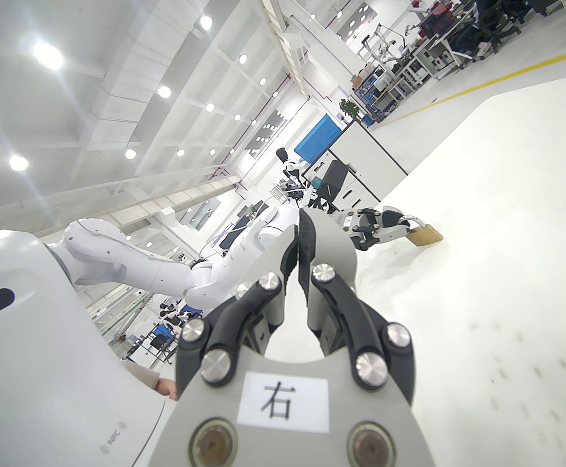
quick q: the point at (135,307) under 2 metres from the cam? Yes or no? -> no
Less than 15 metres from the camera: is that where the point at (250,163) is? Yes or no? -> yes
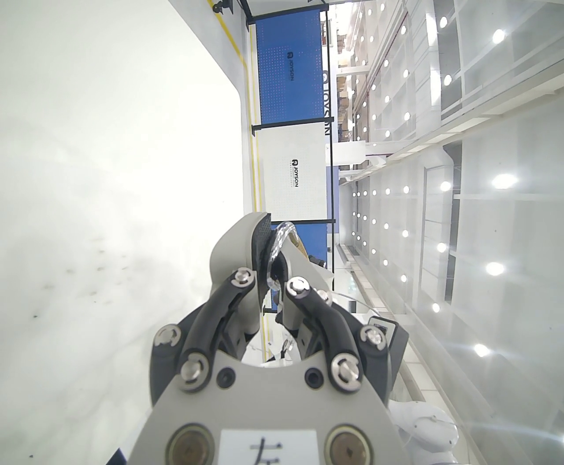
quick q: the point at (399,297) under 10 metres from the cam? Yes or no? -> yes
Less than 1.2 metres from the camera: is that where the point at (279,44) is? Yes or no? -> no
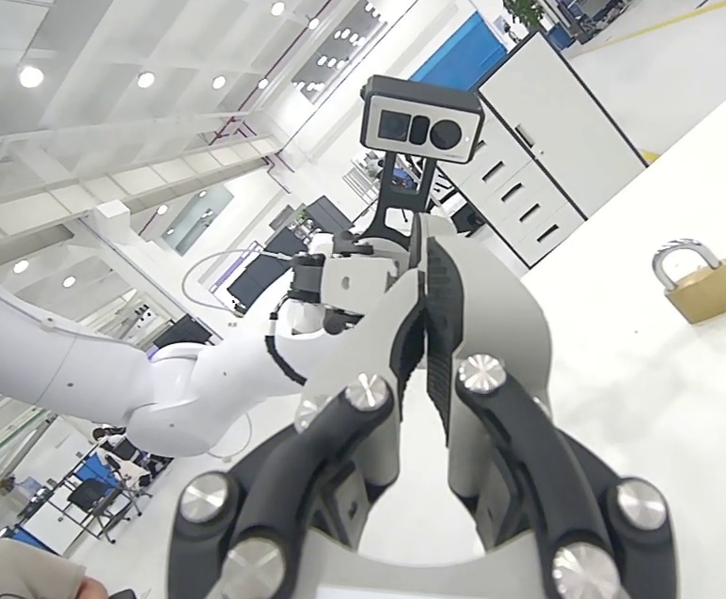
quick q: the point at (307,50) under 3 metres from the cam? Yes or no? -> no
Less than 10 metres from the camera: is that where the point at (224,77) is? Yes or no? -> yes
